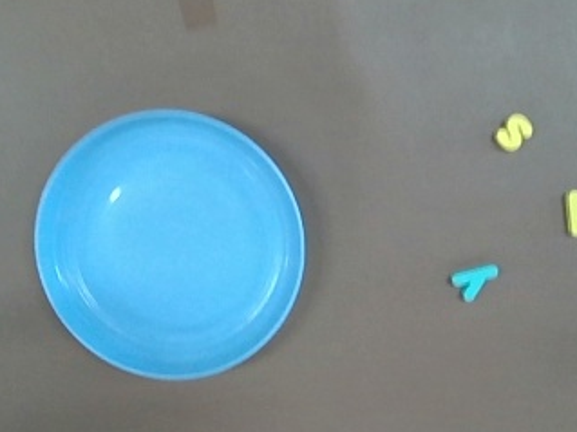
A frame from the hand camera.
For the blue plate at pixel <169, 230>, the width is 0.199 metres.
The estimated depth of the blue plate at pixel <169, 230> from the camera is 0.526 metres.
